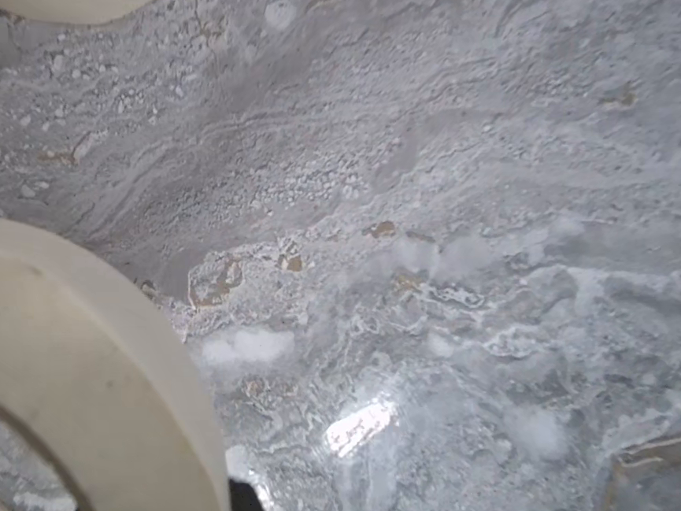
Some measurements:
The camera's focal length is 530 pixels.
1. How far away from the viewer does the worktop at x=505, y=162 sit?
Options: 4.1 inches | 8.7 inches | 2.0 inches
8.7 inches
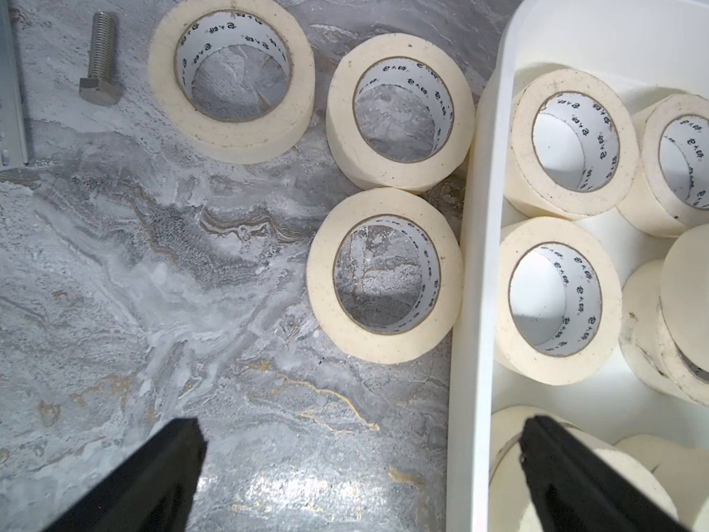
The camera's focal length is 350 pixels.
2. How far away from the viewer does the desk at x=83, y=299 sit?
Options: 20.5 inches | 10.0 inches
10.0 inches
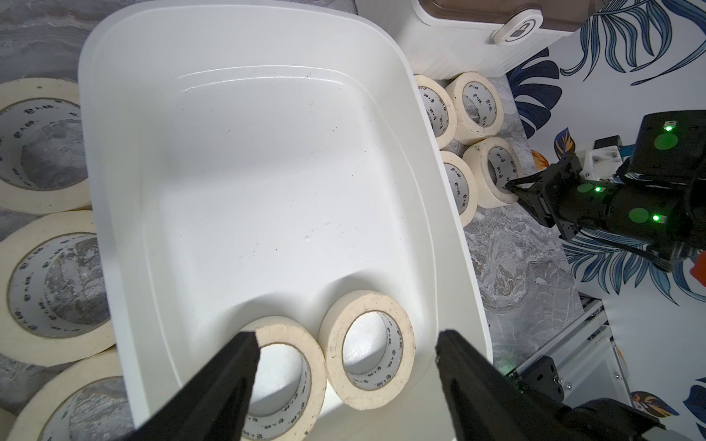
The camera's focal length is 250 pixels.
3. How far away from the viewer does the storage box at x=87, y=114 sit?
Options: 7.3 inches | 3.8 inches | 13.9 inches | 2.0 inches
7.3 inches
